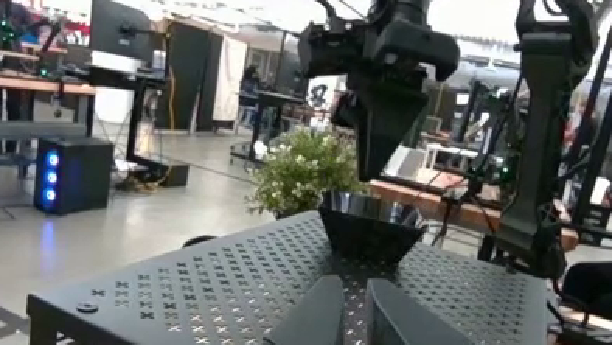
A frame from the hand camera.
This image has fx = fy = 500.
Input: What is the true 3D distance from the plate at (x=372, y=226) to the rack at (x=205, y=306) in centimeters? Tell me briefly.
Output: Best guess: 16 cm.
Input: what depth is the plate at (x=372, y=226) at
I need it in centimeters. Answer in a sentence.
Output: The plate at (x=372, y=226) sits about 38 cm away.
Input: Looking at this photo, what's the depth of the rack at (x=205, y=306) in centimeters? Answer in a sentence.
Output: It's about 26 cm away.
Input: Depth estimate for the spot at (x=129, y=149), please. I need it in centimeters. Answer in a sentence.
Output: The depth is 465 cm.
